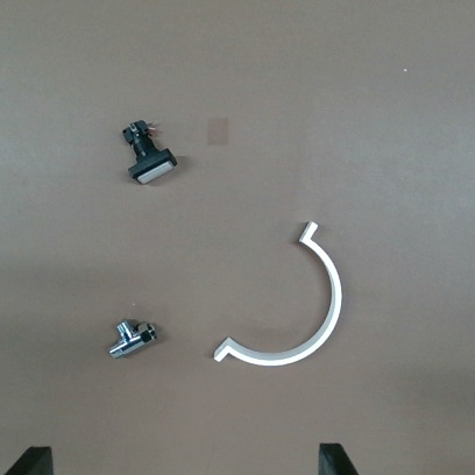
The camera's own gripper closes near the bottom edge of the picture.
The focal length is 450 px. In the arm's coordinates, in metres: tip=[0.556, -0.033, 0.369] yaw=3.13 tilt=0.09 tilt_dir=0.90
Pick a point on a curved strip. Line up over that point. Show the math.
Curved strip: at (232, 348)
Where the gripper would land: (225, 286)
Offset right in the picture ≈ 0.007 m
Offset up in the picture ≈ -0.072 m
Picture right, in the arm's axes = (cos(yaw), sin(yaw)) = (cos(3.13), sin(3.13)) = (-1.000, 0.012)
Picture up, in the arm's axes = (-sin(yaw), cos(yaw)) = (-0.012, -1.000)
Move = offset right × picture right + offset up × picture up = 0.007 × (-1.000, 0.012) + (-0.072) × (-0.012, -1.000) = (-0.006, 0.072) m
Goal = tip + move = (0.556, -0.033) + (-0.006, 0.072) = (0.550, 0.039) m
Distance to move = √((-0.006)² + 0.072²) = 0.072 m
Lined up before moving (within 0.02 m)? 0.072 ≥ 0.02, so no
